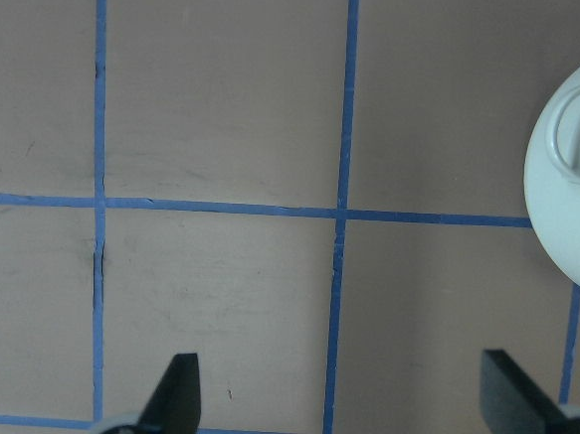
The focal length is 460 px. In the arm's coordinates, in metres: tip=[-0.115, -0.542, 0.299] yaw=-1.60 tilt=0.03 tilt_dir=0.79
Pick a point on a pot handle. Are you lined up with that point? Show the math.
Pot handle: pixel (574, 176)
Going straight down, the gripper lands at: (319, 229)
Gap right in the image: about 0.188 m
Gap up in the image: about 0.056 m
Image right, in the arm's axes = (cos(yaw), sin(yaw)) = (cos(-1.60), sin(-1.60)) = (-0.029, -1.000)
Image up, in the arm's axes = (-sin(yaw), cos(yaw)) = (1.000, -0.029)
Move = gap right * image right + gap up * image up = 0.188 * (-0.029, -1.000) + 0.056 * (1.000, -0.029) = (0.051, -0.190) m
Target = tip + move = (-0.115, -0.542) + (0.051, -0.190) = (-0.064, -0.732) m
Distance to move = sqrt(0.051^2 + (-0.190)^2) = 0.197 m
Lined up (within 0.02 m)? 0.197 >= 0.02, so no
